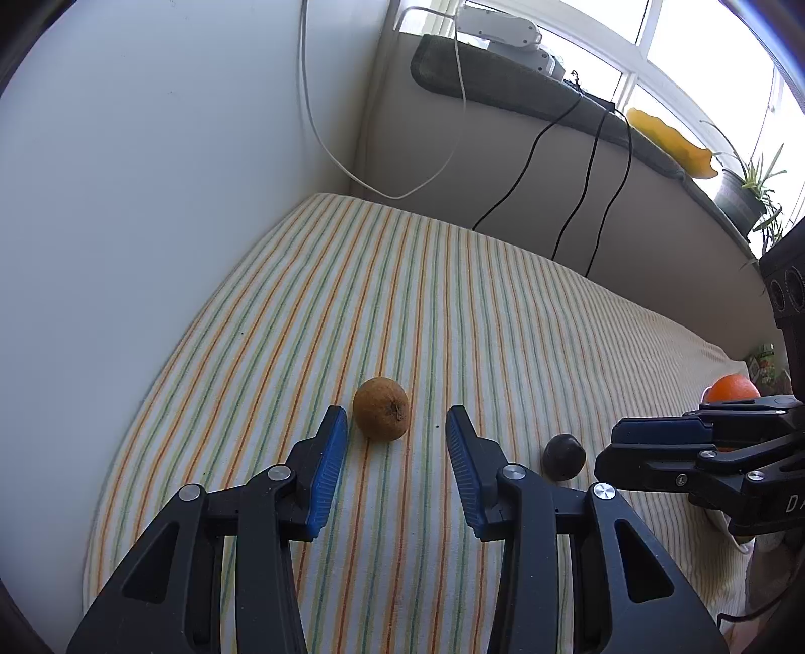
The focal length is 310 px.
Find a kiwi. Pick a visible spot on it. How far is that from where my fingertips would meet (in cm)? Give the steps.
Where the fingertips would meet: pixel (396, 413), depth ≈ 13.1 cm
Kiwi: pixel (381, 407), depth ≈ 12.2 cm
Forward = object depth − fingertip depth = 12.2 − 13.1 = -0.9 cm
Right of the fingertips ≈ -0.6 cm
Down from the fingertips ≈ -0.4 cm
Total distance = √(forward² + right² + down²) = √((-0.9)² + (-0.6)² + (-0.4)²) = 1.2 cm
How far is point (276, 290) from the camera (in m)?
0.174
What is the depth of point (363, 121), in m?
0.342
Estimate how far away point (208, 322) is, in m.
0.148
